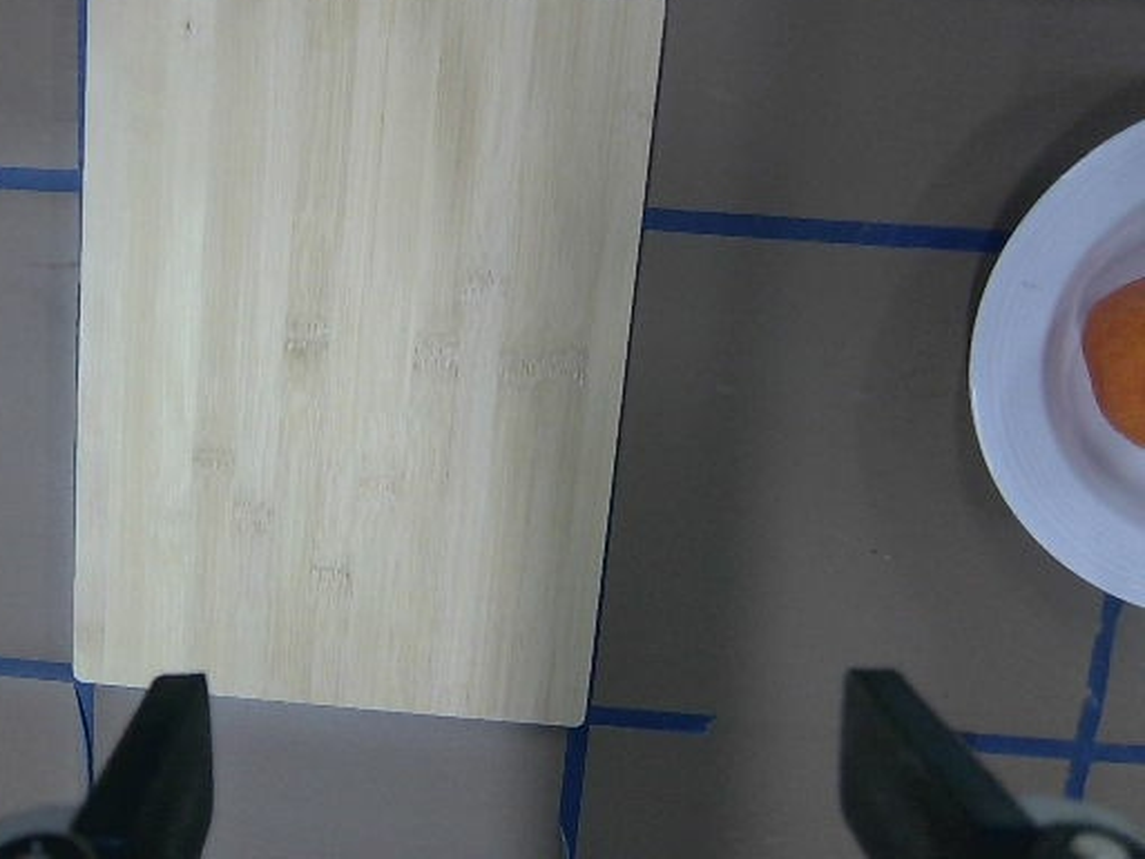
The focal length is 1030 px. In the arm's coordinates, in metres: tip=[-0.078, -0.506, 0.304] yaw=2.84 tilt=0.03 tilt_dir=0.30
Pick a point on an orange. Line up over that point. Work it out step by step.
Orange: pixel (1112, 344)
Going straight down, the gripper lands at: (487, 367)
Error right in the image ≈ 0.258 m
Error up in the image ≈ 0.010 m
Image right, in the arm's axes = (cos(yaw), sin(yaw)) = (cos(2.84), sin(2.84)) = (-0.955, 0.297)
Image up, in the arm's axes = (-sin(yaw), cos(yaw)) = (-0.297, -0.955)
Move = error right × image right + error up × image up = 0.258 × (-0.955, 0.297) + 0.010 × (-0.297, -0.955) = (-0.249, 0.067) m
New position = tip + move = (-0.078, -0.506) + (-0.249, 0.067) = (-0.327, -0.439) m
Length of the move = √((-0.249)² + 0.067²) = 0.258 m
Already lined up (within 0.02 m)? 0.258 ≥ 0.02, so no
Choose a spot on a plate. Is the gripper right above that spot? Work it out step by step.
Plate: pixel (1063, 467)
Going straight down, the gripper lands at: (487, 367)
Error right in the image ≈ 0.251 m
Error up in the image ≈ -0.047 m
Image right, in the arm's axes = (cos(yaw), sin(yaw)) = (cos(2.84), sin(2.84)) = (-0.955, 0.297)
Image up, in the arm's axes = (-sin(yaw), cos(yaw)) = (-0.297, -0.955)
Move = error right × image right + error up × image up = 0.251 × (-0.955, 0.297) + (-0.047) × (-0.297, -0.955) = (-0.226, 0.119) m
New position = tip + move = (-0.078, -0.506) + (-0.226, 0.119) = (-0.304, -0.387) m
Length of the move = √((-0.226)² + 0.119²) = 0.255 m
Lined up (within 0.02 m)? 0.255 ≥ 0.02, so no
